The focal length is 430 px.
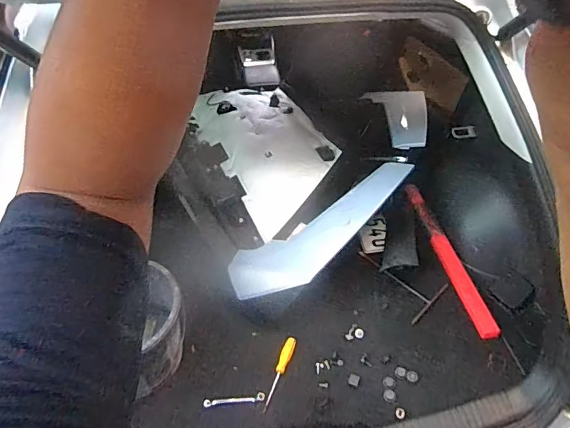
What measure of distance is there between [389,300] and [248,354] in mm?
396

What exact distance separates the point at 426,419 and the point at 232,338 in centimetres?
47.3

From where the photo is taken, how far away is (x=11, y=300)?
0.829ft

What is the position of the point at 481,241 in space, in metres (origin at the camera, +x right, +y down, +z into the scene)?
(0.545, 0.073, 1.197)

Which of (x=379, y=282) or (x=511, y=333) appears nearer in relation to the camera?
(x=511, y=333)

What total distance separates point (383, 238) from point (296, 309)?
14.93 inches

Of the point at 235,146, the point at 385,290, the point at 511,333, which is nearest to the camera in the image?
the point at 511,333

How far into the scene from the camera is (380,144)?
136.8cm

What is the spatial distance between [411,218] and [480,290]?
11.10 inches

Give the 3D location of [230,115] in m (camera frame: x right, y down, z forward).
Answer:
(-0.214, -0.391, 1.673)

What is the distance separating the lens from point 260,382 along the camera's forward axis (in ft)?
3.46

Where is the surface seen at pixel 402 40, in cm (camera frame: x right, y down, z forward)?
(50.7, -75.4, 178.6)

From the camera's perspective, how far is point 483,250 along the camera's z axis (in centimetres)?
118.6

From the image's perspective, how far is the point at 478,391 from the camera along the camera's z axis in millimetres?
1003

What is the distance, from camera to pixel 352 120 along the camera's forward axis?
157.0 centimetres

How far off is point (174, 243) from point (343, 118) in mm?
804

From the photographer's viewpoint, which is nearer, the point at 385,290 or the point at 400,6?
the point at 400,6

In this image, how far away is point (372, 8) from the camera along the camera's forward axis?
1.02 meters

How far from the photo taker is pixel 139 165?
30.5 cm

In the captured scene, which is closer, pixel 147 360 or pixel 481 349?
pixel 147 360

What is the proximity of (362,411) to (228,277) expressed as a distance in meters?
0.45

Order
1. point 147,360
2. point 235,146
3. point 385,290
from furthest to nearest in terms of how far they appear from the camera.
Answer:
point 235,146, point 385,290, point 147,360

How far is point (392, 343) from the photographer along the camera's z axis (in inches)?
43.10
